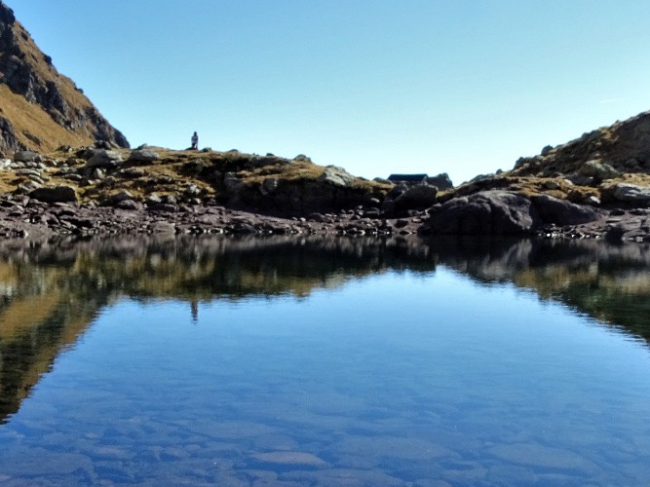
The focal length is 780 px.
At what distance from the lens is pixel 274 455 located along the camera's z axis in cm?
1202

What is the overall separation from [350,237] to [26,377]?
5895 cm

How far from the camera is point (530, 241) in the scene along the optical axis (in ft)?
242

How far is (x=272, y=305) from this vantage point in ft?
95.0

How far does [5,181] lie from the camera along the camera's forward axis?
75320 mm

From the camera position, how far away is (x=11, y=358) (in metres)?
18.2

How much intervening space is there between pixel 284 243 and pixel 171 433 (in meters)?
51.3

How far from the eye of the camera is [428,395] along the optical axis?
52.7 ft

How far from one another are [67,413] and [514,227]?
227ft

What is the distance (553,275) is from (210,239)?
3252cm

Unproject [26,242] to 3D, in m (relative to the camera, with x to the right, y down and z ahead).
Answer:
(-21.91, -0.08, 56.14)

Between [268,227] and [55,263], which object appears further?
[268,227]

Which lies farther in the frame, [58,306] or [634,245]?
[634,245]

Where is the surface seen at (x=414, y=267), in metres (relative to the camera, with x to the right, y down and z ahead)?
(5.28, 1.46, 46.86)

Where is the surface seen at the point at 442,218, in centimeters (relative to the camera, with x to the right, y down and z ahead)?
(1179, -244, 7962)

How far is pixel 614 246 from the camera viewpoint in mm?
66268

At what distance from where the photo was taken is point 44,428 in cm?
1305

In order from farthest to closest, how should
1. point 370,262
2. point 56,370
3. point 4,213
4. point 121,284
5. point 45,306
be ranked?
point 4,213 → point 370,262 → point 121,284 → point 45,306 → point 56,370

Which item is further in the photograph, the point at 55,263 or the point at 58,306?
the point at 55,263

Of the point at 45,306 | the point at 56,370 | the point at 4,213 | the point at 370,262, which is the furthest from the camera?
the point at 4,213

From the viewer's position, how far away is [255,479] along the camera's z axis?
10.9m

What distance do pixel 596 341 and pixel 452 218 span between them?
186ft

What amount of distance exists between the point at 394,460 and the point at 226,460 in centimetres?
257
